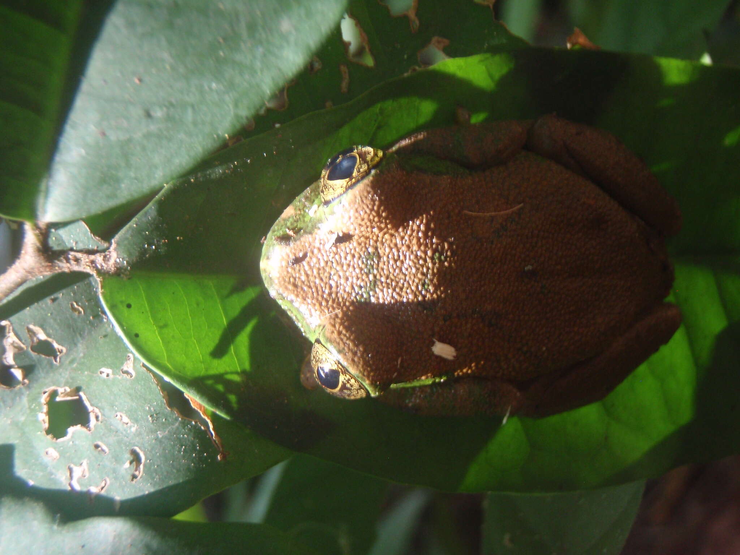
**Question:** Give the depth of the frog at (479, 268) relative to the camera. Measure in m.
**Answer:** 0.092 m

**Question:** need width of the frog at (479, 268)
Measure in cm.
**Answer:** 4.0 cm

